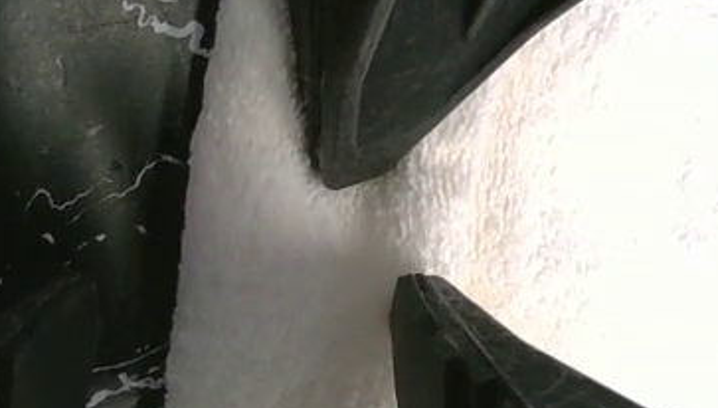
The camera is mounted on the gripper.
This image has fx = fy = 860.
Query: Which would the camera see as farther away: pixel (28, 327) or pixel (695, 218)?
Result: pixel (695, 218)
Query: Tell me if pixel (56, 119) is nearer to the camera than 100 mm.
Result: No.
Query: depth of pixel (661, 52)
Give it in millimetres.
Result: 175
